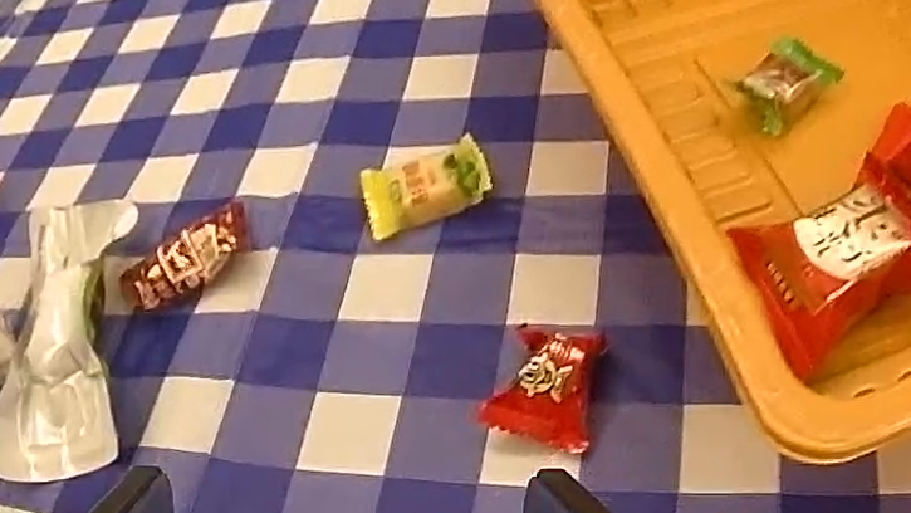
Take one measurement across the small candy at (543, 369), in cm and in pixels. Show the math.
Physical size ~ 3.1 cm
Edge pixels: (532, 438), (550, 331)
Apparent size = sqrt((550 - 532)**2 + (438 - 331)**2) = 109 px
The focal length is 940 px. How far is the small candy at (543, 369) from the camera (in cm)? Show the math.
Distance from the camera = focal length * physical size / apparent size = 940 * 3.1 / 109 = 26.7 cm
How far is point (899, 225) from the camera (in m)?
0.238
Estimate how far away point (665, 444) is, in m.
0.253
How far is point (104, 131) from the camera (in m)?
0.430
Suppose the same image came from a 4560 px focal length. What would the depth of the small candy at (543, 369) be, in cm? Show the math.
Distance from the camera = focal length * physical size / apparent size = 4560 * 3.1 / 109 = 129.7 cm
